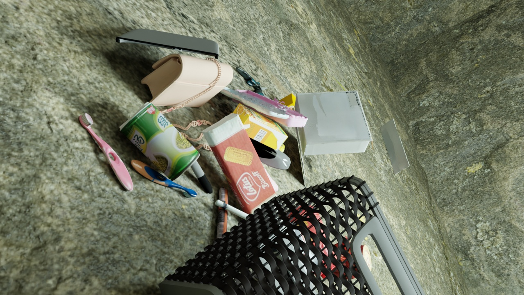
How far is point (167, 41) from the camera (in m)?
0.71
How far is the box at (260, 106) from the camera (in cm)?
86.5
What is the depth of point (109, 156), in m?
0.56
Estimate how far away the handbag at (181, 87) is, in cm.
72.5
